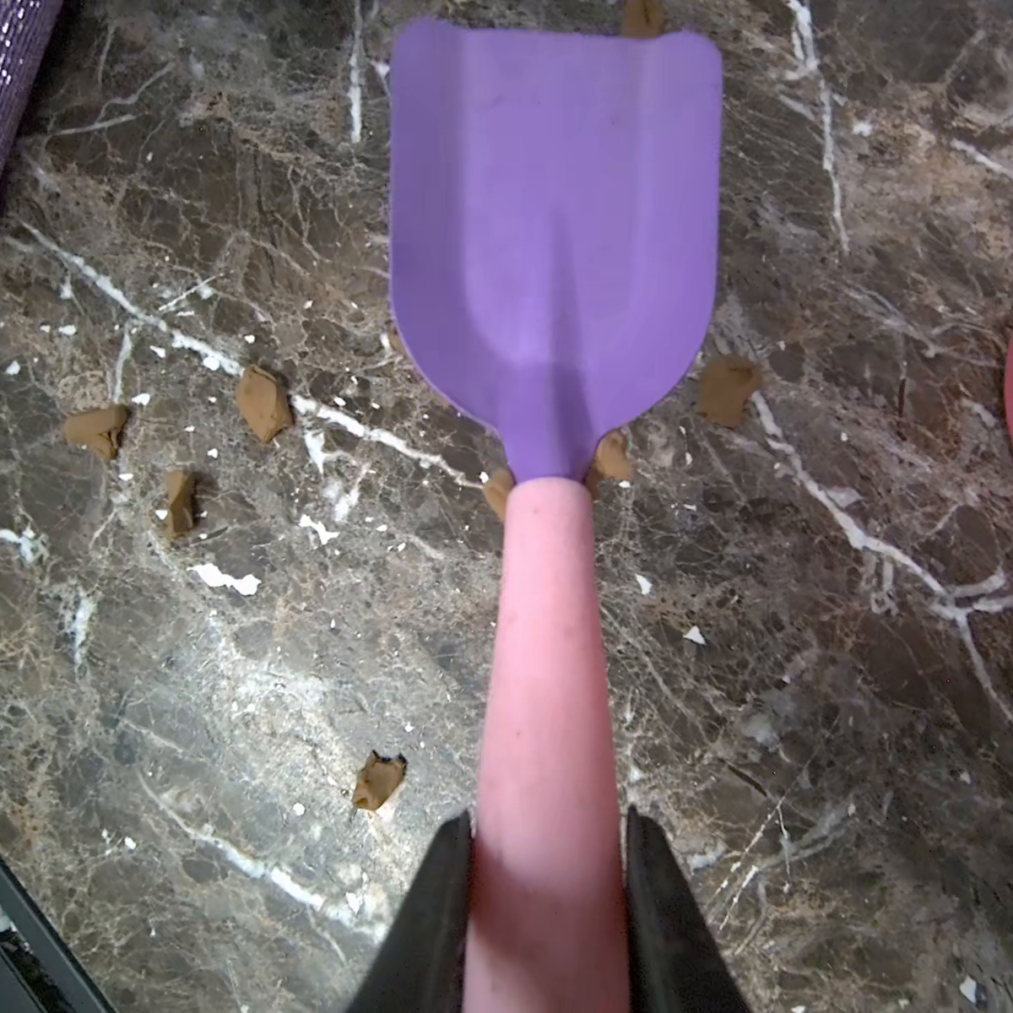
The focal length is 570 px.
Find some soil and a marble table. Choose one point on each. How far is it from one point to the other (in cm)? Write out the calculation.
Soil: at (262, 403), depth ≈ 25.4 cm
Marble table: at (878, 702), depth ≈ 22.3 cm
Gap in the image plane ≈ 28.2 cm
Depth gap = 25.4 − 22.3 = 3.1 cm
Straight-line distance = √(gap in the image plane² + depth gap²) = √(28.2² + 3.1²) = 28.4 cm
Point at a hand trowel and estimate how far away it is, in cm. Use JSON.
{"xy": [553, 221], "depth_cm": 12.2}
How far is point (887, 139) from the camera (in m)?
0.265
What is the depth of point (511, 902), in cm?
7.2
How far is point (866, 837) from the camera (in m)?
0.216
